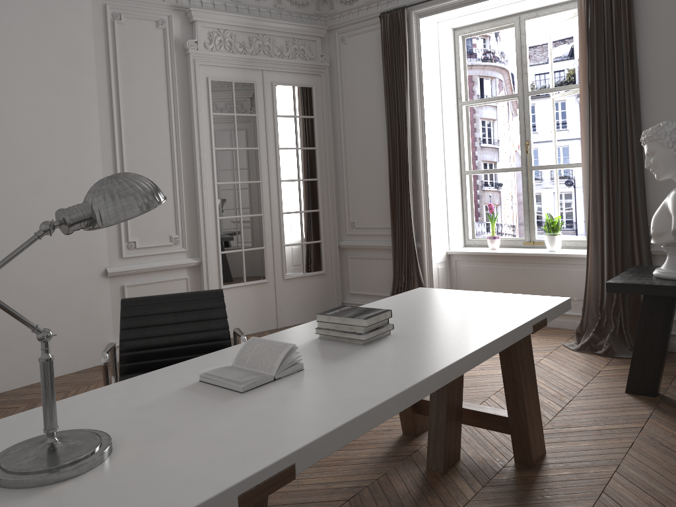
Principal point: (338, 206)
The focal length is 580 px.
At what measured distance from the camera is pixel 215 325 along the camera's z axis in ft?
9.05

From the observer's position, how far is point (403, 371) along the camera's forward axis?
195cm

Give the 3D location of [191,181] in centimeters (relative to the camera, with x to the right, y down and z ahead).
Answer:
(-138, -24, 550)

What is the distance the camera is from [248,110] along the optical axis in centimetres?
580

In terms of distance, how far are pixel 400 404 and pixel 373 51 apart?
191 inches

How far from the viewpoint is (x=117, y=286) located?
510cm

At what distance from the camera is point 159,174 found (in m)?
5.33

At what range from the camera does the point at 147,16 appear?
5266 mm

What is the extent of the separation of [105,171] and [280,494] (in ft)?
11.1

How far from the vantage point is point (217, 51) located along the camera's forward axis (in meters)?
5.61

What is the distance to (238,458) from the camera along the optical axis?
4.50 ft

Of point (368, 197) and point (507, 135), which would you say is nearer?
point (368, 197)

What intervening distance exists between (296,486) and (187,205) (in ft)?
10.8

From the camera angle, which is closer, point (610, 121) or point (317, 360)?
point (317, 360)

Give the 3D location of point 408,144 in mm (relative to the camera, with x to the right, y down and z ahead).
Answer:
(689, -607, 5720)

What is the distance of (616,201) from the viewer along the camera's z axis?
4546mm

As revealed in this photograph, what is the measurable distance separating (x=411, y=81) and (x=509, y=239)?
1.88 meters

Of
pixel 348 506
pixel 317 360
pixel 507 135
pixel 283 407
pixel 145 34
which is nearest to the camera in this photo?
pixel 283 407

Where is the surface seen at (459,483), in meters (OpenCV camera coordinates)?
(0.56, 1.27, 2.67)

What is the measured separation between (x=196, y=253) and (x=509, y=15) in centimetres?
386

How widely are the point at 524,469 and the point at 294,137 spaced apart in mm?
4102

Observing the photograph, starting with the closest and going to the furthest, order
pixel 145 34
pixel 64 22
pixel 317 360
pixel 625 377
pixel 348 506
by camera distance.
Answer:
1. pixel 317 360
2. pixel 348 506
3. pixel 625 377
4. pixel 64 22
5. pixel 145 34
